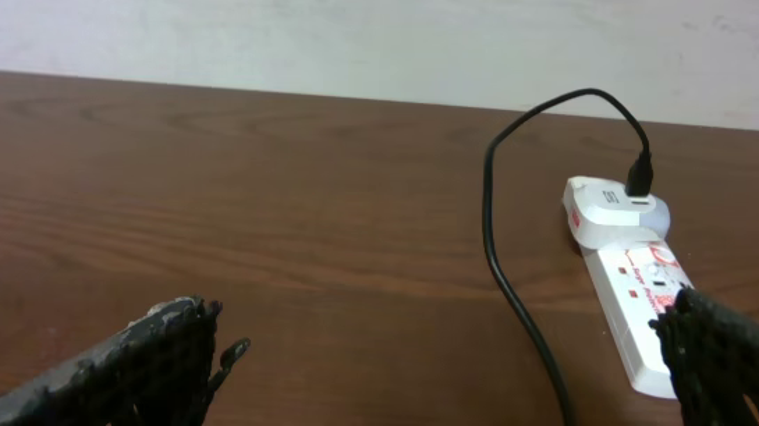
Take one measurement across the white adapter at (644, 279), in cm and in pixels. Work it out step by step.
Real size ≈ 6.5 cm
Endpoints: (599, 297), (679, 266)
Size in pixels = sqrt((679 - 599)^2 + (297 - 266)^2) = 86 px
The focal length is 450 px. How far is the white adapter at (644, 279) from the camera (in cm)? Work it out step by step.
Depth = focal length * real size / size in pixels = 450 * 6.5 / 86 = 34.0 cm
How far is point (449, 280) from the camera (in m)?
0.34
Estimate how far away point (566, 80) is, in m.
0.61
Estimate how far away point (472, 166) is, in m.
0.48
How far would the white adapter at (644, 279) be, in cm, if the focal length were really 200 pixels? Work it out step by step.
Depth = focal length * real size / size in pixels = 200 * 6.5 / 86 = 15.1 cm
